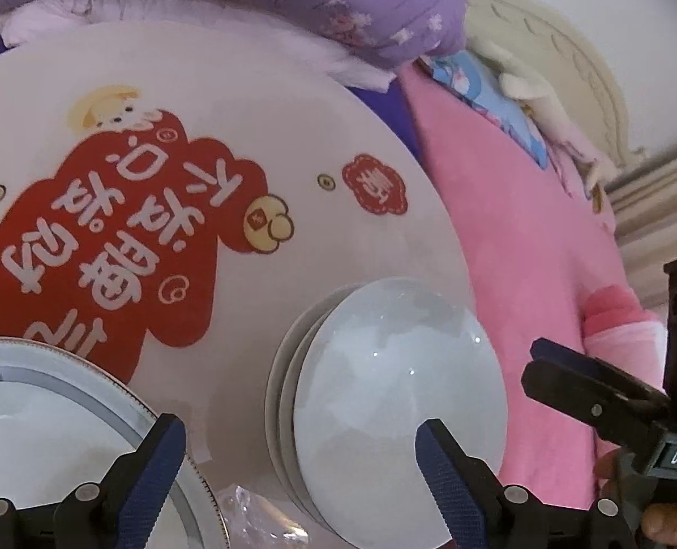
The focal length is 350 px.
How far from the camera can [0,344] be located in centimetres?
12.0

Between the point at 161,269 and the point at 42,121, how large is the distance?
0.189 m

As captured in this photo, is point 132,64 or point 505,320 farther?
point 505,320

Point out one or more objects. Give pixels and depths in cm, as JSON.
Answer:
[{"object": "wide silver-rimmed white plate", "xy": [31, 476], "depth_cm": 12.5}]

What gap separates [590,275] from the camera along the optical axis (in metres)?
1.106

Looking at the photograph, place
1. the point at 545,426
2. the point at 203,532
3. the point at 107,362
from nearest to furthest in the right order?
the point at 203,532 < the point at 107,362 < the point at 545,426

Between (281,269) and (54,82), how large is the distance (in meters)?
0.293

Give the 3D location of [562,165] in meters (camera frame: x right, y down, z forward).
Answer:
(1.013, -0.515, 1.357)

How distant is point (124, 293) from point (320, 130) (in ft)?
0.815

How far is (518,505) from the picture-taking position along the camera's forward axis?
65 millimetres

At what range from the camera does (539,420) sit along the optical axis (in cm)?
57.4

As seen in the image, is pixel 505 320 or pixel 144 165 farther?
pixel 505 320

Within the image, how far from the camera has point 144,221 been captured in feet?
0.753

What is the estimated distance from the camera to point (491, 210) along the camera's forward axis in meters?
0.801

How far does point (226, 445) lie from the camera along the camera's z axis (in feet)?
0.652

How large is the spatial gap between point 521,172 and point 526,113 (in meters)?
0.384

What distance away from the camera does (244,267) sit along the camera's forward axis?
25.4cm

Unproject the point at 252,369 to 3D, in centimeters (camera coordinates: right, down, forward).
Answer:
(-5.6, 6.2, 22.7)
